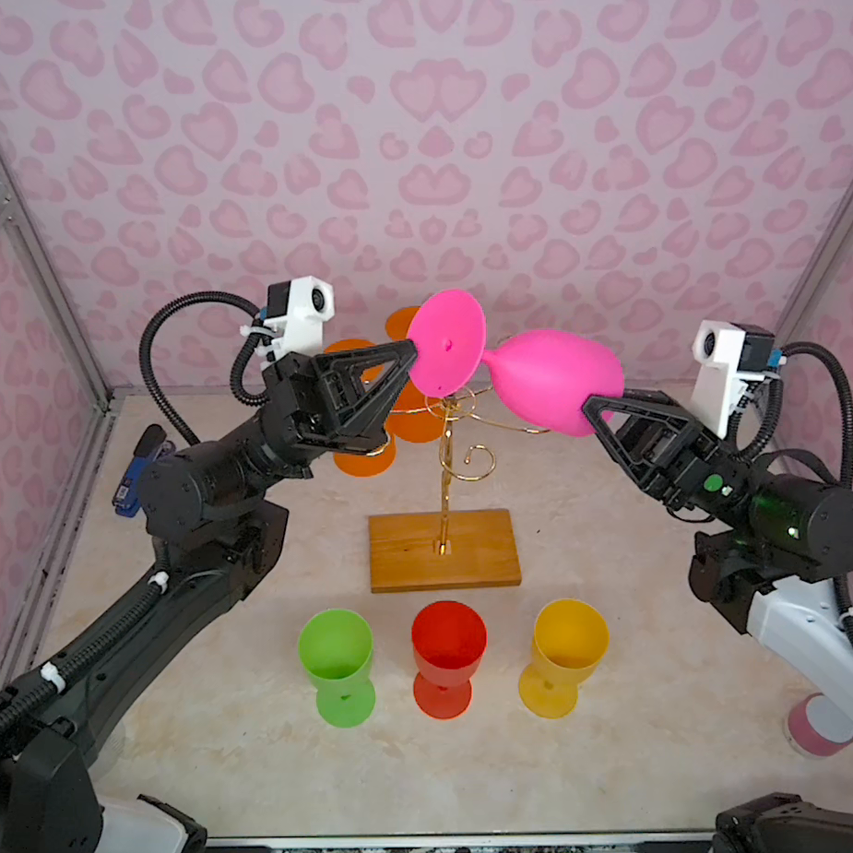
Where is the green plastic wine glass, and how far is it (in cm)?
(336, 647), 81.2 cm
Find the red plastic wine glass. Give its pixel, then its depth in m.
(450, 638), 0.783 m
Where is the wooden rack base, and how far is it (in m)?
(482, 543), 1.004 m
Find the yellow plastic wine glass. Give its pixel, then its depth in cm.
(570, 637), 80.9 cm
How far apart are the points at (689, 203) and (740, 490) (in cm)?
60.5
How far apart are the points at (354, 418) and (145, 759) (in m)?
0.591
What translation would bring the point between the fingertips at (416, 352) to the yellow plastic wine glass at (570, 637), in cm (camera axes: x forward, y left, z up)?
31.2, -19.0, -29.1
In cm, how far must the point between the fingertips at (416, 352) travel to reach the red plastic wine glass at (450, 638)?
40.6
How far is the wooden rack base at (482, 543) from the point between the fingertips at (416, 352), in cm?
55.9
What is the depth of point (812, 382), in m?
1.135
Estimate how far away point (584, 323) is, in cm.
117.3
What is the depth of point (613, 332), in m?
1.178
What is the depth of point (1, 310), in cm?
97.8
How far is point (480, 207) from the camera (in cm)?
100.7
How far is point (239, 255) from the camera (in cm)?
106.2
